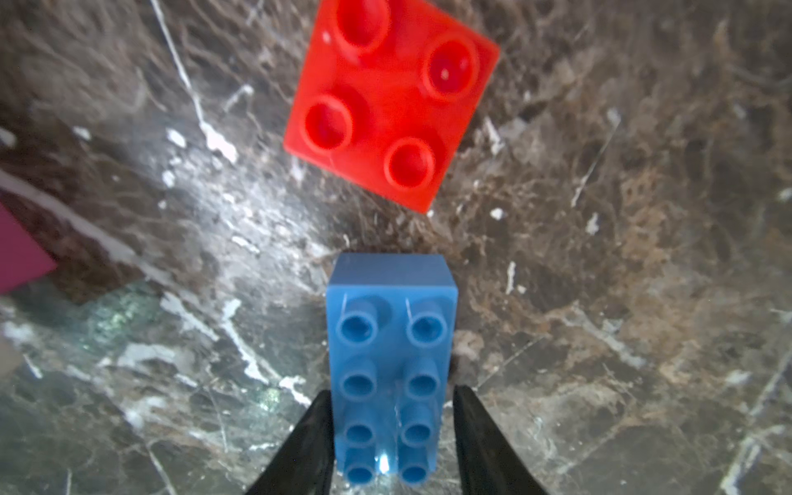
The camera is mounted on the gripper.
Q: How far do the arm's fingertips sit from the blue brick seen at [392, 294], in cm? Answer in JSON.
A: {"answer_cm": 4.9}
